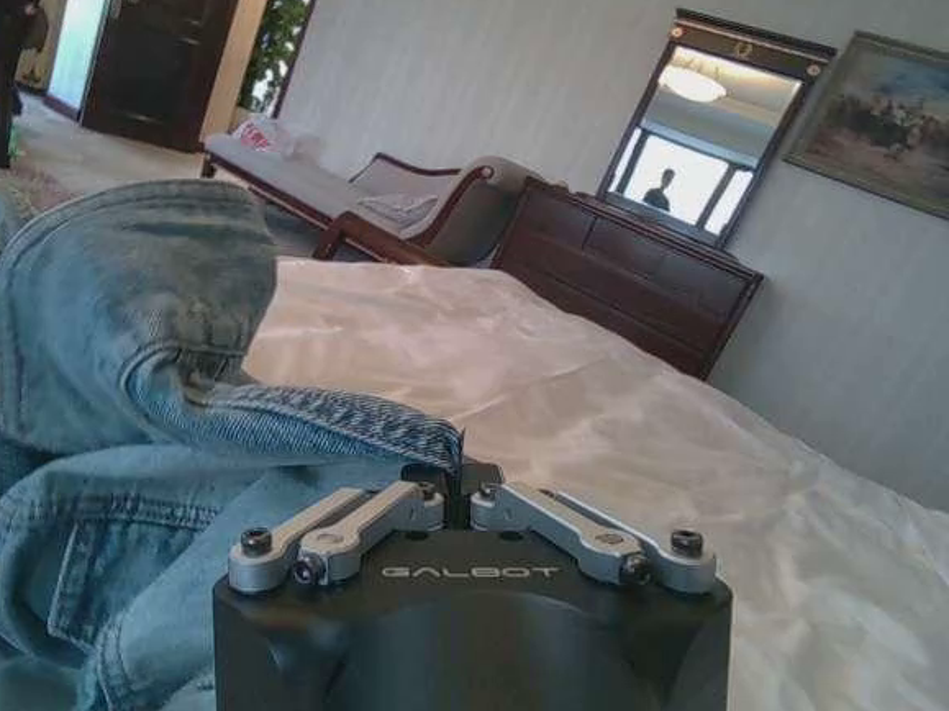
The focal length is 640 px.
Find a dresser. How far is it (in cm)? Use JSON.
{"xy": [666, 290], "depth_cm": 286.4}
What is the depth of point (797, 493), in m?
1.02
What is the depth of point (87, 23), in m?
4.29
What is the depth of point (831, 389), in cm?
298.6
